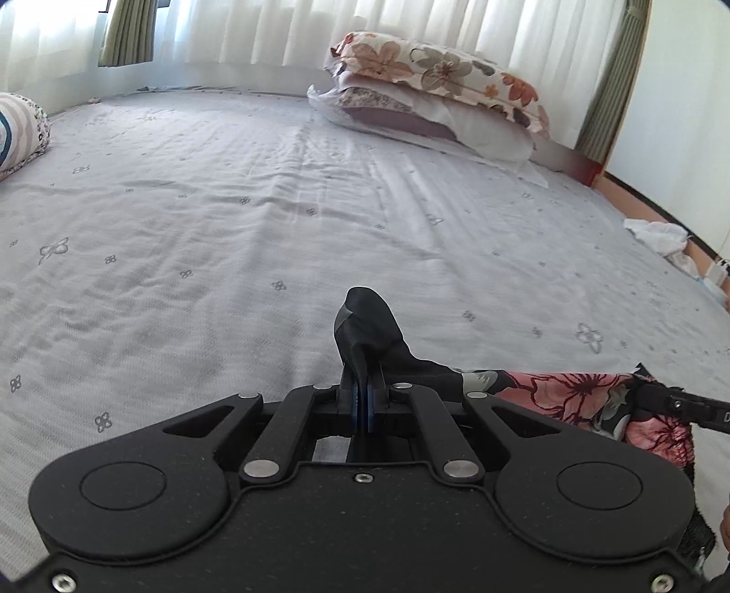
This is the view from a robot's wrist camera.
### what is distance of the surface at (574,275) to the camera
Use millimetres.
Roughly 465 millimetres.

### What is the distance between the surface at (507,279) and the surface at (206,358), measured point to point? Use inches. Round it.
Around 13 inches.

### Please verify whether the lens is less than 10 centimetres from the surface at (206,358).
Nope.

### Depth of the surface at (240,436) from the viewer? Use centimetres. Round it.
That's 8 centimetres.

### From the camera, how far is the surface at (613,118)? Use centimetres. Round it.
Roughly 118 centimetres.

